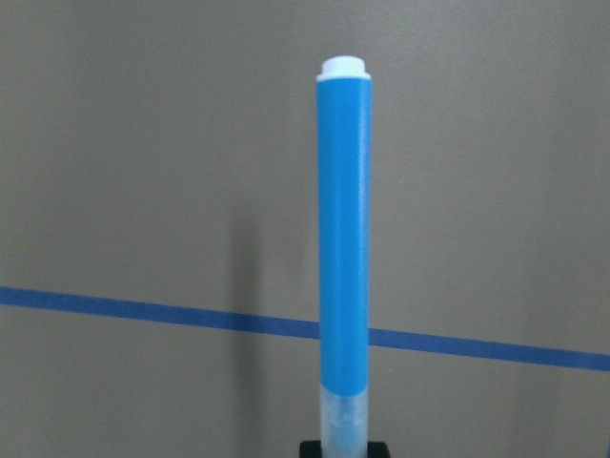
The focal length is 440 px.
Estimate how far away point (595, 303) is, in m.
0.26
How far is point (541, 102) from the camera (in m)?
0.25
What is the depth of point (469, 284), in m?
0.25
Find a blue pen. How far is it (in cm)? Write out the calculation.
Pixel: (344, 85)
Endpoints: (320, 257), (368, 257)
Apparent size = 368 - 320 = 48 px
Real size: about 1.3 cm
Distance = focal length * real size / apparent size = 440 * 1.3 / 48 = 11.9 cm
